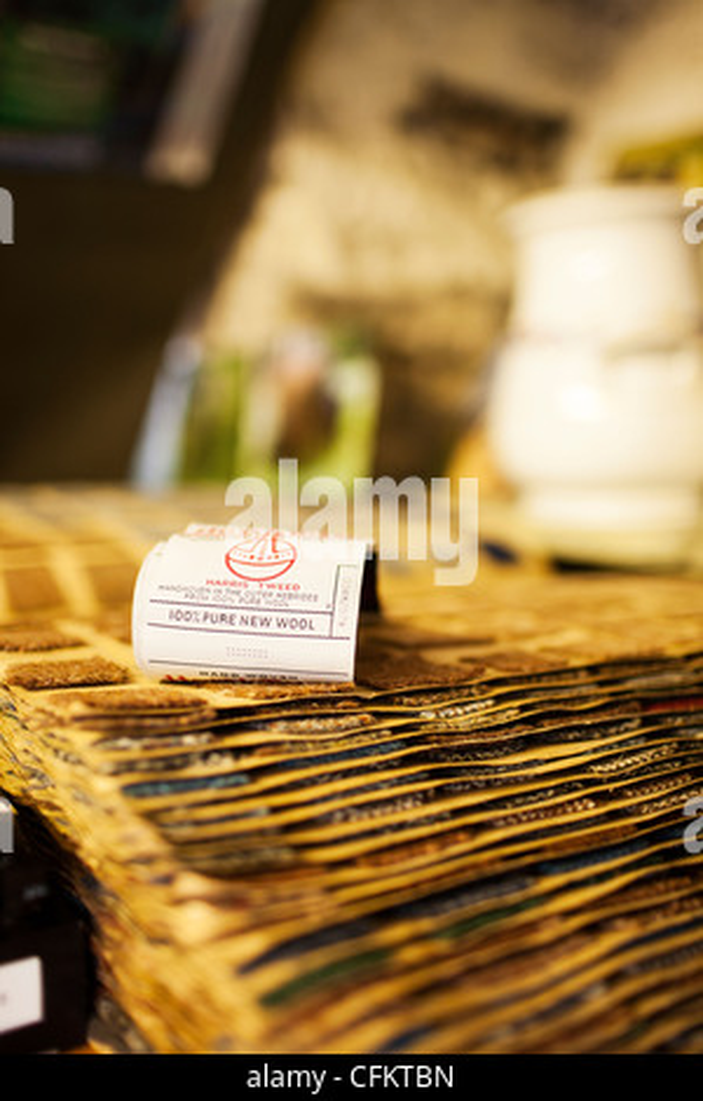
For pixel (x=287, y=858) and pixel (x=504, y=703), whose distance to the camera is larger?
Pixel (x=504, y=703)

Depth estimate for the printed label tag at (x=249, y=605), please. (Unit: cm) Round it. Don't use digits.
Forty-four centimetres

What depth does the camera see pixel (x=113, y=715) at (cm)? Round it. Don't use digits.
Forty-two centimetres

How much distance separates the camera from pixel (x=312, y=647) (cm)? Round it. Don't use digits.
Forty-four centimetres

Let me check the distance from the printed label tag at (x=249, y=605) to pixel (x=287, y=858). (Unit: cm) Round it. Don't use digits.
Eight centimetres

